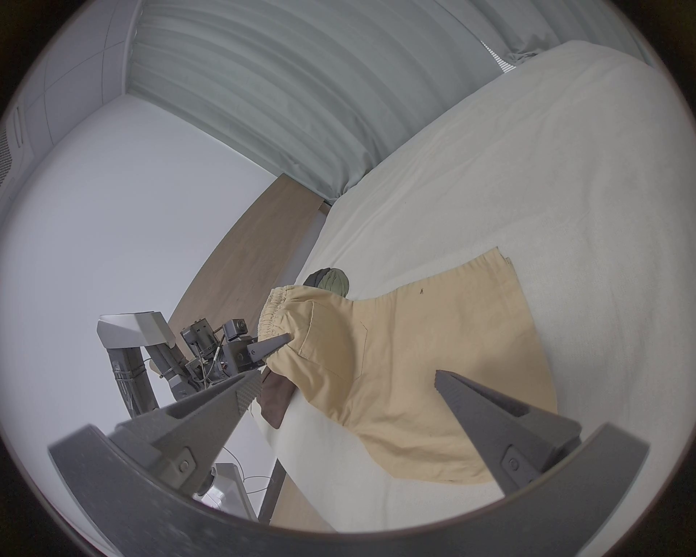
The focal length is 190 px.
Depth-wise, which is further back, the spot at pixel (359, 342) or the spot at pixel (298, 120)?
the spot at pixel (298, 120)
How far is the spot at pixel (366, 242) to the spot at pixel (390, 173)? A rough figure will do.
approximately 44 centimeters
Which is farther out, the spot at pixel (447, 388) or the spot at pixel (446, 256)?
the spot at pixel (446, 256)
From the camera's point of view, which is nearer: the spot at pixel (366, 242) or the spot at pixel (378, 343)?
the spot at pixel (378, 343)
